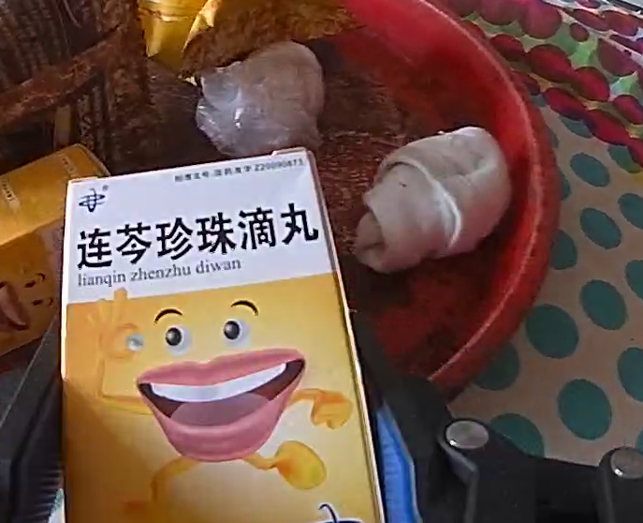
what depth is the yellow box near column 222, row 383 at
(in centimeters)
9

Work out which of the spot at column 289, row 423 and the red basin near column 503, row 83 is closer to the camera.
spot at column 289, row 423

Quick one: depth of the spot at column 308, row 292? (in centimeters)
10

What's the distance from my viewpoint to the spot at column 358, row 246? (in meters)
0.22

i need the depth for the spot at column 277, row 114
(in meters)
0.23

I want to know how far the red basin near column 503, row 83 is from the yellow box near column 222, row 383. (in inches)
8

